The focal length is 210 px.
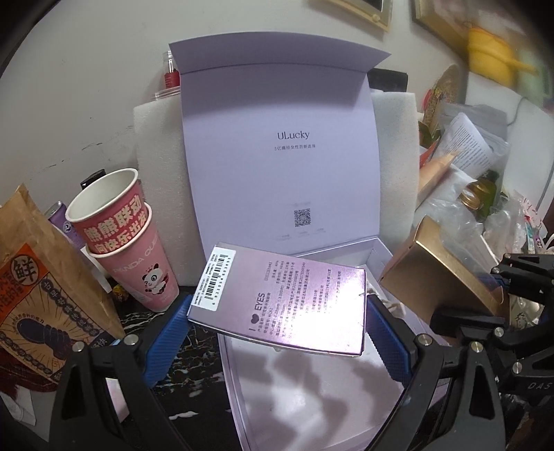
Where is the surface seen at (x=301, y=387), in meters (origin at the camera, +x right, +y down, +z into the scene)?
(0.028, 0.164, 0.184)

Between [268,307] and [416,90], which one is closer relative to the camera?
[268,307]

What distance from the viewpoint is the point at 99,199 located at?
175mm

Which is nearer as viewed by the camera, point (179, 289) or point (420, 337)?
point (420, 337)

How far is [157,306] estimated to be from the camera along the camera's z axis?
0.776ft

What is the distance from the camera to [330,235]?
0.251 metres

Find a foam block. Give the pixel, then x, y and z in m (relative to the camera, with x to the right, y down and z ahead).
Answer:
[156, 146], at (-0.126, -0.093, 0.184)

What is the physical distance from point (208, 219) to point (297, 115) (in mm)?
146

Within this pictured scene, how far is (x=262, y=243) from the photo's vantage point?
0.235 meters

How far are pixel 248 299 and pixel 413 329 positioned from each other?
0.753 ft

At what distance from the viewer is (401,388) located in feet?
0.550

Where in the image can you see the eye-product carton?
(280, 298)

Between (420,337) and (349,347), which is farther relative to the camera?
(349,347)

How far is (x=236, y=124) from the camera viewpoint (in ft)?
0.625

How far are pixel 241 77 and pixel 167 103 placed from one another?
0.270 ft

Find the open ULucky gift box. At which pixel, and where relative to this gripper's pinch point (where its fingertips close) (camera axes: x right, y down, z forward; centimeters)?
[312, 392], offset (3.9, 13.4, 4.9)

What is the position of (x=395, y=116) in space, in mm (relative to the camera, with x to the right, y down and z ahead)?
(150, -149, 206)

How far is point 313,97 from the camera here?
0.197 metres

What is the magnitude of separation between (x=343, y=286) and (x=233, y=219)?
0.472 feet

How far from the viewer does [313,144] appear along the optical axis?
8.40 inches

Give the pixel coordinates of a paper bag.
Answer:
[45, 278]
